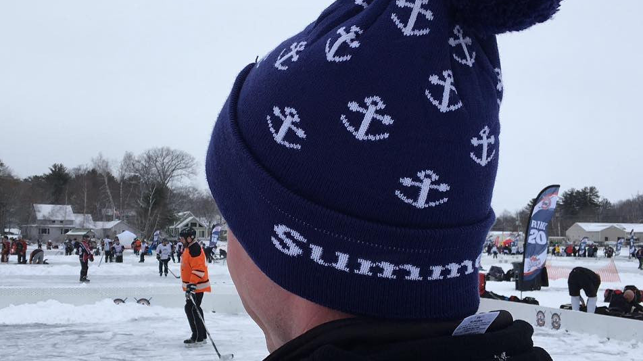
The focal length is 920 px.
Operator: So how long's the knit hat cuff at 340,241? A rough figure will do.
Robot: End to end, the knit hat cuff at 340,241 spans about 22cm.
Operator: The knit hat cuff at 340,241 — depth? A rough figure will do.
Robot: The estimated depth of the knit hat cuff at 340,241 from the camera is 66cm.
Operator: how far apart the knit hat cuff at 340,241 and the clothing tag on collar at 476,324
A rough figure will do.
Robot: The estimated distance from the clothing tag on collar at 476,324 to the knit hat cuff at 340,241 is 11cm.
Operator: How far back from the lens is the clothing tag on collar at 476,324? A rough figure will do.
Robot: The distance from the camera to the clothing tag on collar at 476,324 is 65cm.
